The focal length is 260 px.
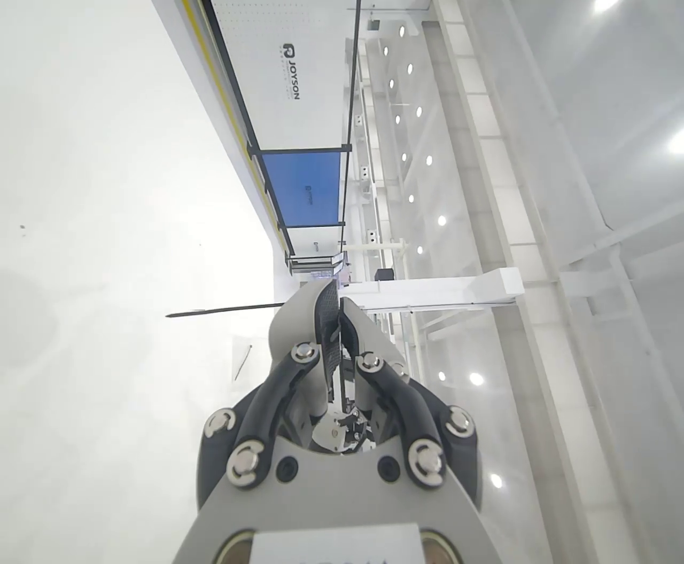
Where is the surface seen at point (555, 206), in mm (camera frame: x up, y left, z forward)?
(1070, -2509, 2754)

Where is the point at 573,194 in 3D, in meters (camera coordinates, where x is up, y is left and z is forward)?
(1.137, -2.547, 2.563)

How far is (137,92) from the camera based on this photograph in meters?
0.222

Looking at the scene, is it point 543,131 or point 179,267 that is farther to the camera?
point 543,131

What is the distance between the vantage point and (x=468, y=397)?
399.9 centimetres

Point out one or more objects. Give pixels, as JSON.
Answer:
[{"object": "zip tie", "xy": [224, 310]}]

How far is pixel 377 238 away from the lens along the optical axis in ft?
18.459

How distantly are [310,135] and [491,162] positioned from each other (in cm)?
278.0

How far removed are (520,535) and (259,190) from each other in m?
5.187

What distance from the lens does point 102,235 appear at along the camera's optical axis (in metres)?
0.188

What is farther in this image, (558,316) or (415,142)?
(415,142)

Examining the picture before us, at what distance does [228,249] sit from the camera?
432 millimetres

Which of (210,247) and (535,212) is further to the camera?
(535,212)

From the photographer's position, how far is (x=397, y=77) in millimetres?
5314

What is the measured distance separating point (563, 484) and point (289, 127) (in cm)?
456.6

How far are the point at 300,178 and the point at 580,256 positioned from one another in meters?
3.012

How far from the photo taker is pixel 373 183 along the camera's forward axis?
18.763 ft

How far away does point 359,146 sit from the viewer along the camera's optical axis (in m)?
5.741
